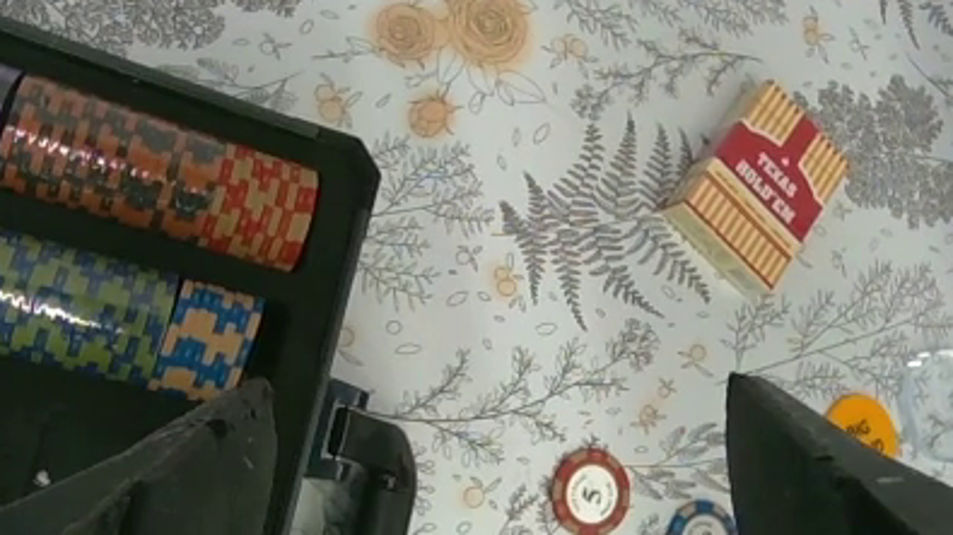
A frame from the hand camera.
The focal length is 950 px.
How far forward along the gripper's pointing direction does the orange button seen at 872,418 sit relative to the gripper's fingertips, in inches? 7.4 in
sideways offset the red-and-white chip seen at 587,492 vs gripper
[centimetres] right 3.8 cm
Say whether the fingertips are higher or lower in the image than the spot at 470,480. higher
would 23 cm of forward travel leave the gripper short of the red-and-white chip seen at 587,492 no
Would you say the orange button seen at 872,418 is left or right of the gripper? right
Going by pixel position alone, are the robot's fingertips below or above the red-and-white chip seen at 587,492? above
